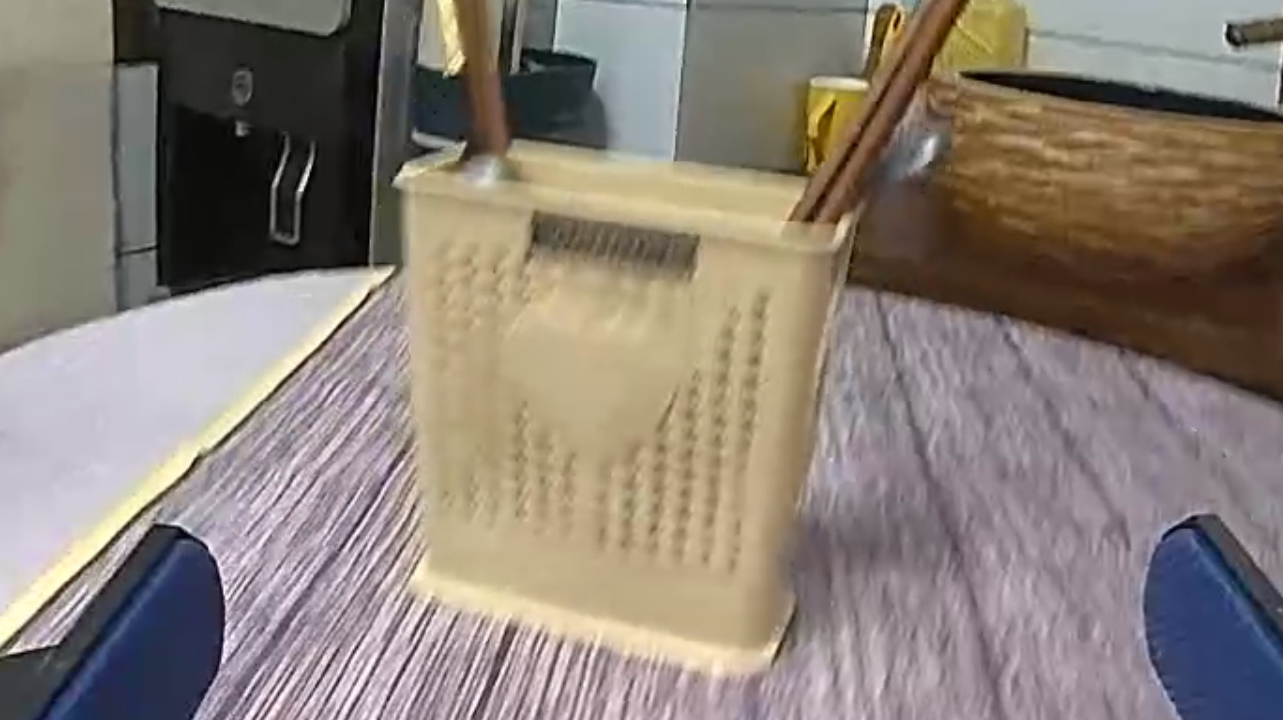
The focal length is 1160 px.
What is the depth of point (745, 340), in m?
0.34
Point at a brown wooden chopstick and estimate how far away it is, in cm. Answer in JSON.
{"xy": [893, 87], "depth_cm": 34.3}
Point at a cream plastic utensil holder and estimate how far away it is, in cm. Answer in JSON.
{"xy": [612, 323], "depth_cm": 35.0}
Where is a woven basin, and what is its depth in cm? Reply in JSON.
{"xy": [1081, 171], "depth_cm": 87.9}
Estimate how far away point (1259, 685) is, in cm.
8.8
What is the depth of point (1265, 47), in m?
1.16
